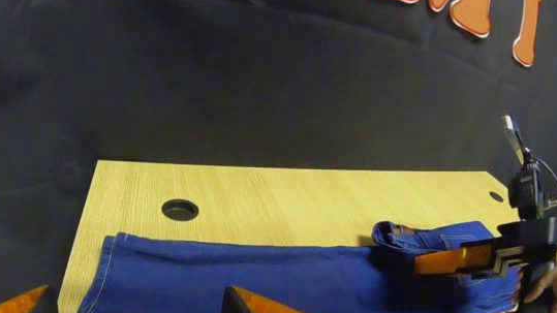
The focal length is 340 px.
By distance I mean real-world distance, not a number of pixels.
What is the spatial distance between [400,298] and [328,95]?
388 millimetres

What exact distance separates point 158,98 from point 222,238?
0.862 feet

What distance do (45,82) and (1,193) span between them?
24.3 cm

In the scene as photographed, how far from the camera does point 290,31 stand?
0.491m

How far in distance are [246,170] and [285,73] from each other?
0.701 ft

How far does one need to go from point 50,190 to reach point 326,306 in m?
0.496

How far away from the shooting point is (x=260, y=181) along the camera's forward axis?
0.593m

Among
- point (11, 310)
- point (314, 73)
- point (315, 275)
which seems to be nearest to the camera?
point (11, 310)

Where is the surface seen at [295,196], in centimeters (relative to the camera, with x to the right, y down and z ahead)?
(3.1, 7.7, 57.1)

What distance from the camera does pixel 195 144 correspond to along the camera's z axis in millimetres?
562

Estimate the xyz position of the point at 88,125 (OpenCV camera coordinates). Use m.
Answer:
(-0.302, -0.059, 0.465)

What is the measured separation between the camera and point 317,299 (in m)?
0.350

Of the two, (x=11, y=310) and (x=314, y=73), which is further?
(x=314, y=73)

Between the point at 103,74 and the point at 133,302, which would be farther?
the point at 103,74

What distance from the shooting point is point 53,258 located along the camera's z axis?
0.512 meters

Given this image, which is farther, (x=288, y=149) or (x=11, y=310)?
(x=288, y=149)

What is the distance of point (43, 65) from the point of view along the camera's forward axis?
1.206 ft

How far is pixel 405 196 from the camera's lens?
26.32 inches

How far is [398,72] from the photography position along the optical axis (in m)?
0.604

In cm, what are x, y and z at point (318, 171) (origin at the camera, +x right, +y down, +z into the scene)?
(8.5, 3.5, 68.2)

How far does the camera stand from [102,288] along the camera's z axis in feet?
0.870

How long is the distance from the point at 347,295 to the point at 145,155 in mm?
416

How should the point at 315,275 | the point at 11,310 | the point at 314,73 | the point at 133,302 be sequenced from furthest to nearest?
the point at 314,73, the point at 315,275, the point at 133,302, the point at 11,310
